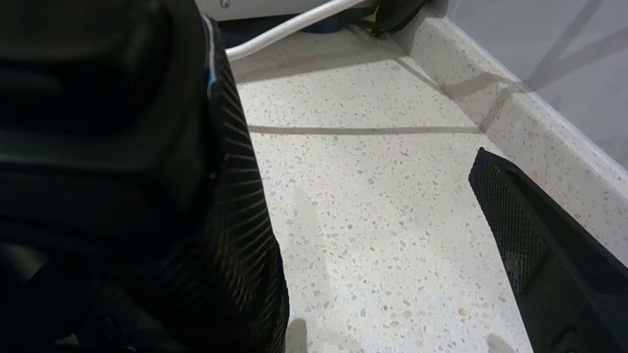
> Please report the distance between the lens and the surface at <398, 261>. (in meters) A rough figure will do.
0.25
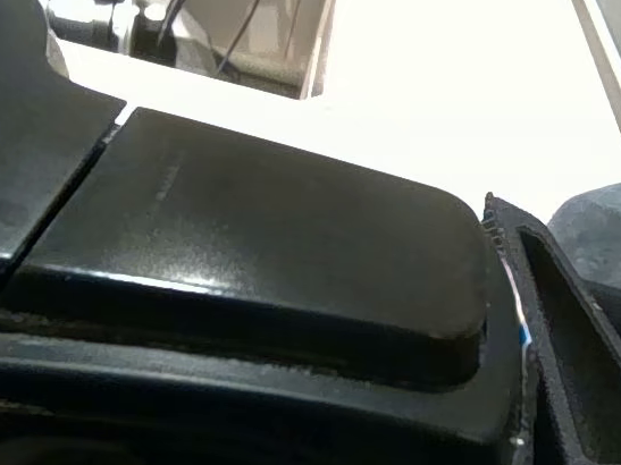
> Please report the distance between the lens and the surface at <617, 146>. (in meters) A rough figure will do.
0.55
